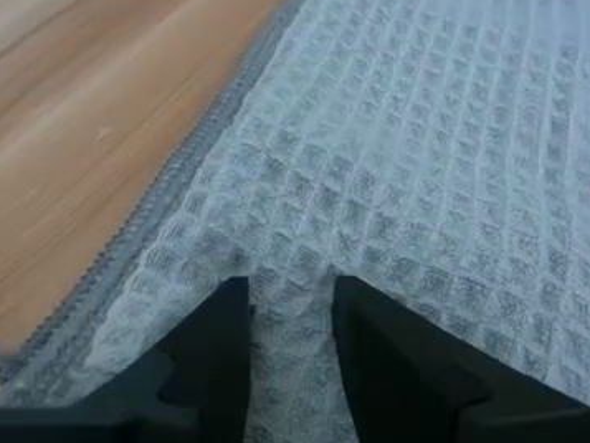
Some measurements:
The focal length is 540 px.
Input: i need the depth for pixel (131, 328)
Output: ~0.099 m
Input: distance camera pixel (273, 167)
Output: ~0.127 m
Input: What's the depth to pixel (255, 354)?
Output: ~0.101 m
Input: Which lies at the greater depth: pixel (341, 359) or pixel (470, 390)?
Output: pixel (341, 359)
